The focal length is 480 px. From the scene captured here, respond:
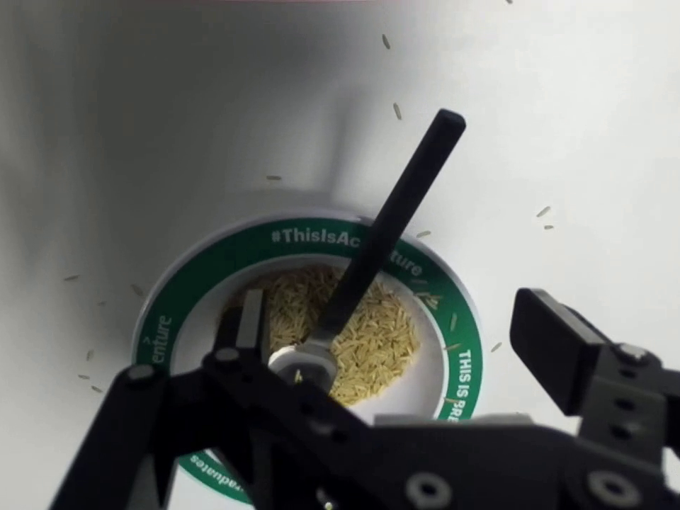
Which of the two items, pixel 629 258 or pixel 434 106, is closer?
pixel 434 106

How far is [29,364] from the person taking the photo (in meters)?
0.264

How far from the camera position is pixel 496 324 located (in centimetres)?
27.9

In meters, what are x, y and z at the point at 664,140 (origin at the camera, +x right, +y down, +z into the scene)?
(0.156, -0.055, 0.250)

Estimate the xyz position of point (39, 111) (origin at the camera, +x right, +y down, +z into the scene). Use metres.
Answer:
(-0.142, -0.068, 0.218)

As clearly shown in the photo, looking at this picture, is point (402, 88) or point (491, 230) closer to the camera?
point (402, 88)

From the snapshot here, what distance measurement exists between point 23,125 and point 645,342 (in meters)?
0.350

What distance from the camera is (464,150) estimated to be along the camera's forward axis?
0.242m

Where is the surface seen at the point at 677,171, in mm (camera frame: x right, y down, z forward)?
(166, -42, 256)

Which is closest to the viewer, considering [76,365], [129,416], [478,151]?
[129,416]

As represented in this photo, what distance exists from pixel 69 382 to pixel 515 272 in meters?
0.259

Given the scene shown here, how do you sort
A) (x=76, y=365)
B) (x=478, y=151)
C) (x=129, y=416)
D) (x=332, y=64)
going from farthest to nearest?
(x=76, y=365), (x=478, y=151), (x=332, y=64), (x=129, y=416)

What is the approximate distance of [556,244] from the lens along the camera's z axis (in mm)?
265

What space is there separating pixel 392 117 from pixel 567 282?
0.432 ft

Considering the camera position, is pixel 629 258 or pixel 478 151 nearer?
pixel 478 151

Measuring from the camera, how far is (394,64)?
0.226 metres

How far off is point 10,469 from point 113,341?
0.120 m

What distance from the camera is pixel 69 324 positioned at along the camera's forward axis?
257mm

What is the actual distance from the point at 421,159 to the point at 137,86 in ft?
0.460

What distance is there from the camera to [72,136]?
0.223 metres

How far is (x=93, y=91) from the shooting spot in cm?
21.7

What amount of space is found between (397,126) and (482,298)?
4.16 inches

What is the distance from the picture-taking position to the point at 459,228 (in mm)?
257
